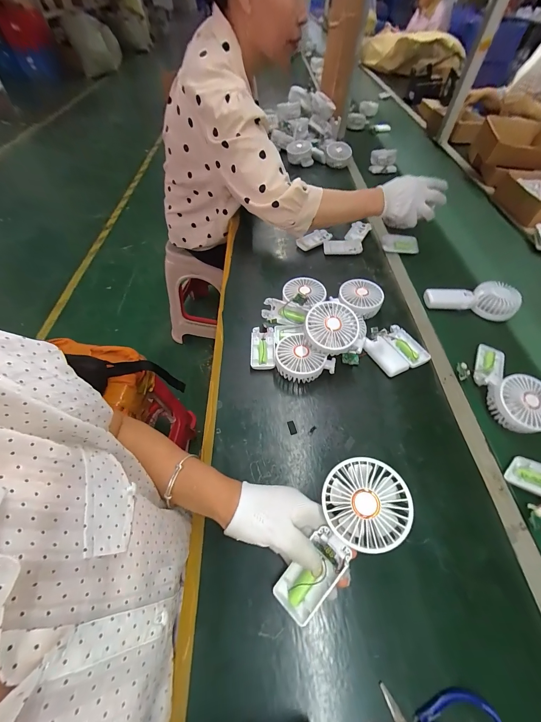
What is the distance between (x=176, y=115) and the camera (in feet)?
2.26

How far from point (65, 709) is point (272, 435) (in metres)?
0.32

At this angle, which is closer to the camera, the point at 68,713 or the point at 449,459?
the point at 68,713

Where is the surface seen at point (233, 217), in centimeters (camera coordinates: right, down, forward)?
(-10.6, -41.0, 81.6)

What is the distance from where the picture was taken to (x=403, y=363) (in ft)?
1.64

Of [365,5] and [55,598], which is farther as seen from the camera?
[365,5]

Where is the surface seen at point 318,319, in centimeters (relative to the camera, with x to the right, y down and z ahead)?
(8.0, -6.8, 46.8)

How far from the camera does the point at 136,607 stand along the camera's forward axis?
8.92 inches

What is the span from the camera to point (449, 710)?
26.7cm

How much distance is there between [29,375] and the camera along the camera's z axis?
225 mm

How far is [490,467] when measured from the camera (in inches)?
16.30

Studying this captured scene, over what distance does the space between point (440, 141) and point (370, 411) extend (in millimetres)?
1428

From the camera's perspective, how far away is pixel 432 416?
1.520ft

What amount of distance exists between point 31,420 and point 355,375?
17.61 inches

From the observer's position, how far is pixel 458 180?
3.417ft

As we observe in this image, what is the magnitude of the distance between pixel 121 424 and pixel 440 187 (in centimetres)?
77.7

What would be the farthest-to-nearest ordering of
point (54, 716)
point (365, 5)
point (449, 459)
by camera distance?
point (365, 5)
point (449, 459)
point (54, 716)

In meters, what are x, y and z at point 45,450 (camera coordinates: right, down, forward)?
(-0.168, 0.067, 0.210)

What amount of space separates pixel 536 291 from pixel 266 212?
2.404ft

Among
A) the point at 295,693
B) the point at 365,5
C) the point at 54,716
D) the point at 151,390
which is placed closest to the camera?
the point at 54,716

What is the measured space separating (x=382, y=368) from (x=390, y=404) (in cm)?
6.9

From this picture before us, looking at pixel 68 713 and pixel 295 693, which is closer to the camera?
pixel 68 713

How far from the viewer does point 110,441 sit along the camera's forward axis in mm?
277
